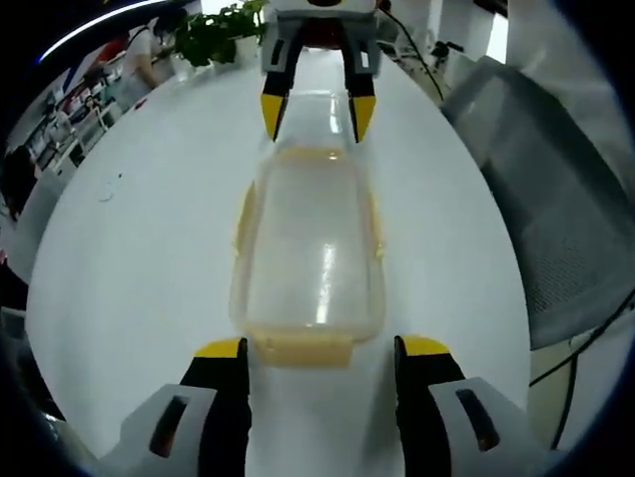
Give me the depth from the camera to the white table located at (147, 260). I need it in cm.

Looks like 17.1 cm.

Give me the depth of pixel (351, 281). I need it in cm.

Looks like 15.6 cm.

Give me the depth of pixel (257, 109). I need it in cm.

Looks like 30.6 cm.

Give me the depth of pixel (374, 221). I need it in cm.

Looks like 17.7 cm.

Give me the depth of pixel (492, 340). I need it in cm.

Looks like 12.0 cm.

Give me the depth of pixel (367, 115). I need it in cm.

Looks like 17.2 cm.

